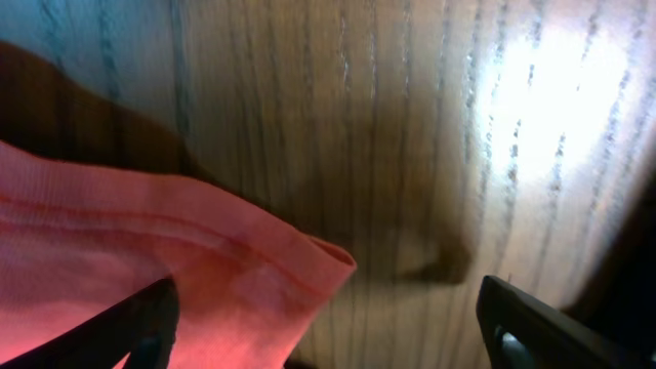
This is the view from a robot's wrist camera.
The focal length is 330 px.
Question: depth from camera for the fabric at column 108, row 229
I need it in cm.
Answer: 9.0 cm.

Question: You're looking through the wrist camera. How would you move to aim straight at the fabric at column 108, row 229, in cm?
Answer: 5.9 cm left; 2.2 cm up.

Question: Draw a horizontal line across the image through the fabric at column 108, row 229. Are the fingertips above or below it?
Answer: Below.

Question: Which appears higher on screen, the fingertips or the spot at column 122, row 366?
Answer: The fingertips.

